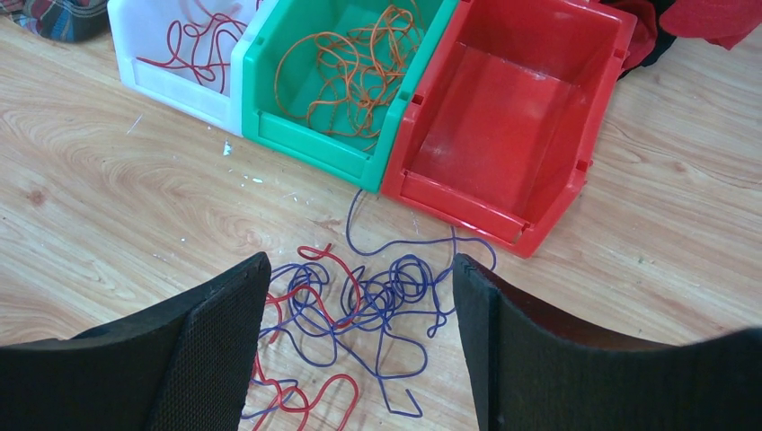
The Euclidean distance from the gripper fingertips to the red bin @ (491, 162) is 21.2 centimetres.
The forward offset of the plaid cloth @ (65, 20) from the gripper's fingertips along the gripper's axis is 28.9 centimetres.
Measured against the claw, the plaid cloth @ (65, 20) lies left.
